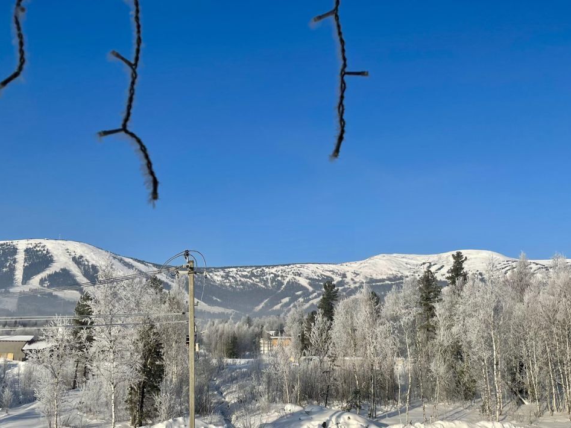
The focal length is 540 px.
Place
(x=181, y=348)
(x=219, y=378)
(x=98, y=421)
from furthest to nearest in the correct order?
(x=219, y=378) → (x=181, y=348) → (x=98, y=421)

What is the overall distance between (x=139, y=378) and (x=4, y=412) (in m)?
18.0

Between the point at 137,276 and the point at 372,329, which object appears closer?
the point at 137,276

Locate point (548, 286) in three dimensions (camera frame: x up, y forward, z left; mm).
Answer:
(-6347, 46947, -22989)

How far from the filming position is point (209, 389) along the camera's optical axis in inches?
1965

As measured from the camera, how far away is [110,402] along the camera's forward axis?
35.3 meters

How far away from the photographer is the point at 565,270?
55.0m

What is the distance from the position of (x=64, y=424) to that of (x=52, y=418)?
4.47 ft

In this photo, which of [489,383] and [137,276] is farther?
[489,383]

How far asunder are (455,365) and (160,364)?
27.5m

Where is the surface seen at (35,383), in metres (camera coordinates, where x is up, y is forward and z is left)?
(-14.84, 47.23, 21.81)

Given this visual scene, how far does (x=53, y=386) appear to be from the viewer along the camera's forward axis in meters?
32.1

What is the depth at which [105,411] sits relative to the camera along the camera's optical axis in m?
40.9

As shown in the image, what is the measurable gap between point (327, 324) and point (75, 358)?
2691 centimetres

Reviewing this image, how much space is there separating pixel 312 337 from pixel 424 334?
10721mm

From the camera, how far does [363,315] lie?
169 feet

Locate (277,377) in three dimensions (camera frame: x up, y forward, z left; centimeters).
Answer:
(-1410, 4660, 68)

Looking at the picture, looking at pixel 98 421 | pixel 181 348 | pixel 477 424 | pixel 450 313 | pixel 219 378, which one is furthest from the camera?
pixel 219 378

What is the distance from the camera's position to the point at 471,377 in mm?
45233

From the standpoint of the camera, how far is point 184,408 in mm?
38628

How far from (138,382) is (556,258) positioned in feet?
160

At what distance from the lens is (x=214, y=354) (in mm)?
71420
